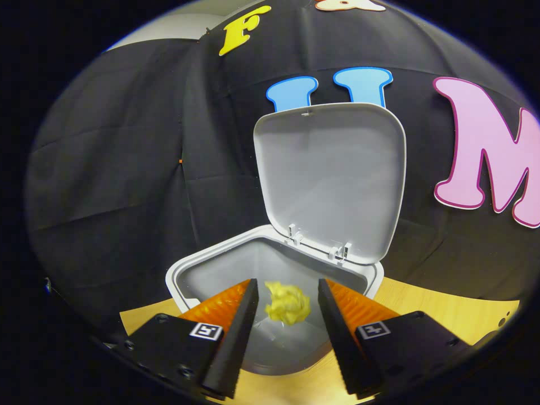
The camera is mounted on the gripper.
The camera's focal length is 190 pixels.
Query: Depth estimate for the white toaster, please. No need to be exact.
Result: no white toaster in this image
